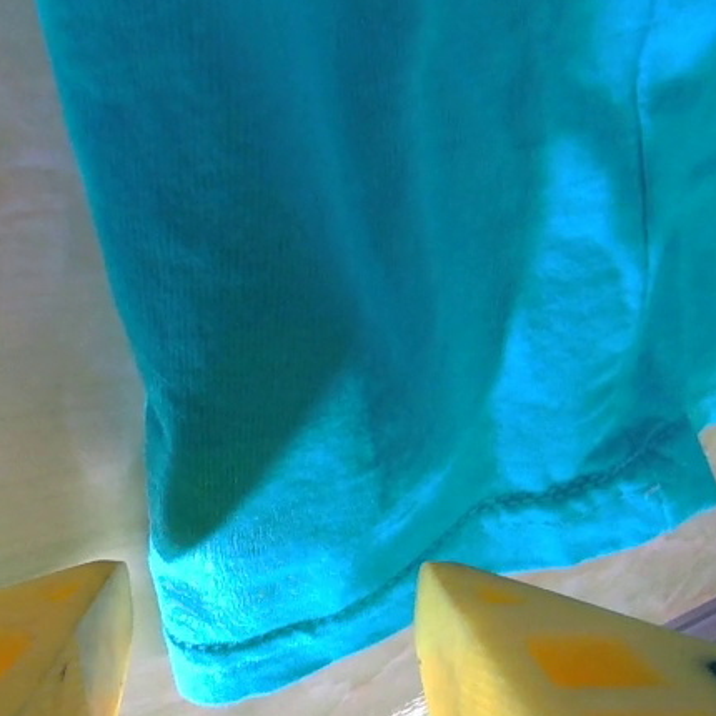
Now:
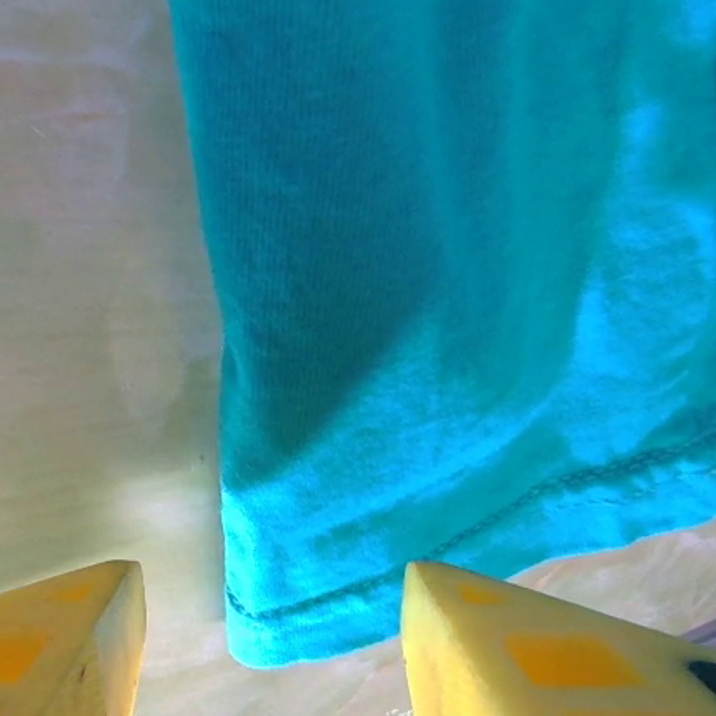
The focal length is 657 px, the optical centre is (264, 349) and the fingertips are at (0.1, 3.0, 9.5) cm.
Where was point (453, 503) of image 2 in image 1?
[402, 539]
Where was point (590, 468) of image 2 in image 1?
[528, 492]
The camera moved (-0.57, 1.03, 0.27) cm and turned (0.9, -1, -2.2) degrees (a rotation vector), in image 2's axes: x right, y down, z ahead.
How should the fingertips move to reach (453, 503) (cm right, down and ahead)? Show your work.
Same point in image 1: (402, 539)
Lens distortion: small
Without the rotation = (402, 539) rotated by (-0.9, 1, 2.2) degrees = (407, 556)
Shift in y = 556 - 503 = 53 px
Pixels from centre = 556 - 349 = 207 px
Depth = (focal length * move down - pixels from centre * move ahead) / shift = (657 * 1.03 - 207 * 0.27) / 53 = (676.71 - 55.89) / 53 = 620.82 / 53 = 11.7 cm
Right of the camera = (x - centre x) * depth / focal length = (453 - 264) * 11.7 / 657 = 3.4 cm
Down from the camera = (y - centre y) * depth / focal length = (503 - 349) * 11.7 / 657 = 2.7 cm
Offset = (right, down, depth) - fingertips = (3.4, 2.7, 11.7) - (0.1, 3.0, 9.5) = (3.3, -0.3, 2.2) cm
Is that point where the fingertips would close? no
